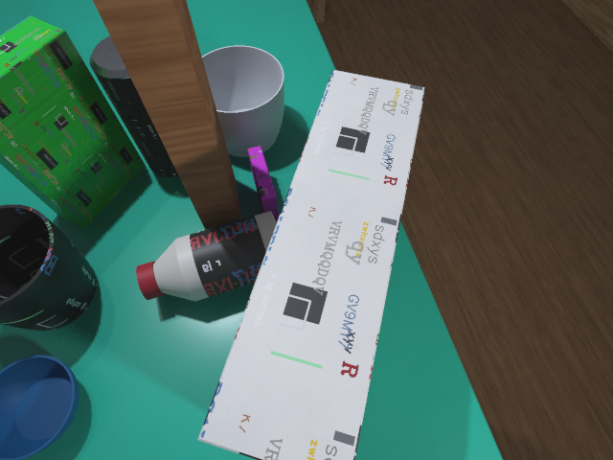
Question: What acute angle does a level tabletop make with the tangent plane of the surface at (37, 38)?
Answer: Approx. 0°

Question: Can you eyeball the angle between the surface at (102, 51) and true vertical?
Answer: Approx. 90°

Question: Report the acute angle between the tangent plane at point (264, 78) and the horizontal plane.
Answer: Approx. 85°

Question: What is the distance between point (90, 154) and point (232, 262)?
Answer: Approx. 17 centimeters

